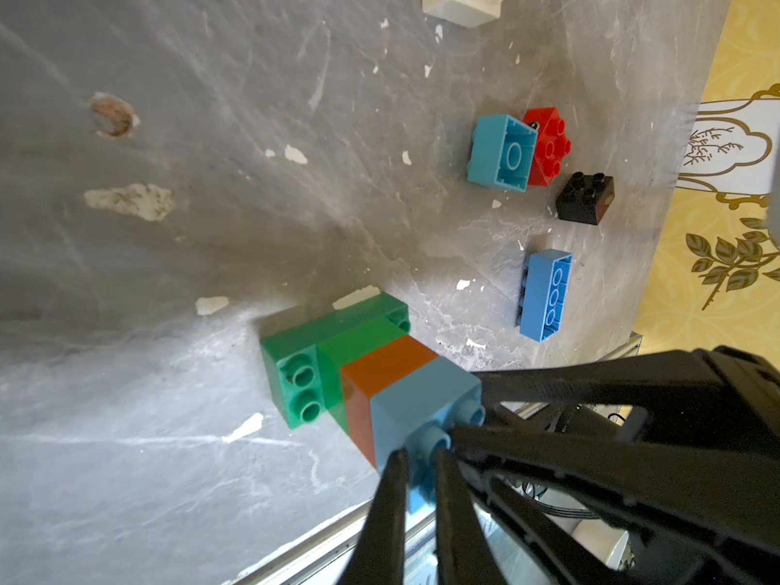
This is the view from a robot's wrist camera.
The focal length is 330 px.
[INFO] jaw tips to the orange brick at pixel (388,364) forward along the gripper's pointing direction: 3.4 centimeters
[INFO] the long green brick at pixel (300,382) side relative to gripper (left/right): left
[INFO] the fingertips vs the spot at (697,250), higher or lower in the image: lower
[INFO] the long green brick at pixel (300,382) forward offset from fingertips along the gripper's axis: 3.6 centimeters
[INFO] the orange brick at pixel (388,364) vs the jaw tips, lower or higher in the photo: higher
